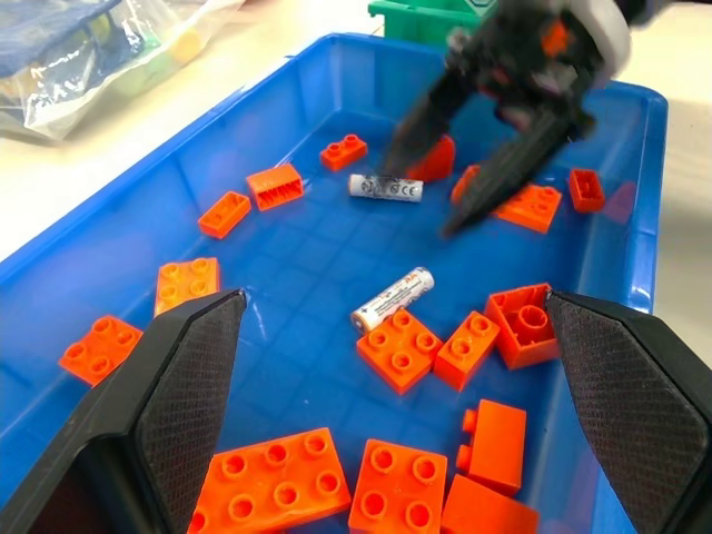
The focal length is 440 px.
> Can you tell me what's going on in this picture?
A blue plastic bin holds scattered orange and red toy bricks and two small batteries, with dark gripper fingers in the foreground and another blurry dark gripper reaching in from above.
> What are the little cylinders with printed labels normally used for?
They are batteries, normally used to power small electronic devices.
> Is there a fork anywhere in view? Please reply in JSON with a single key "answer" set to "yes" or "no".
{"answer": "no"}
> Need the farther of pixel column 377, row 112 and the orange block at column 401, row 350 from the camera.
Of pixel column 377, row 112 and the orange block at column 401, row 350, the more remote from the camera is pixel column 377, row 112.
> Tell me the distance from the viewpoint to pixel column 31, row 453.
Pixel column 31, row 453 lies at roughly 180 millimetres from the camera.
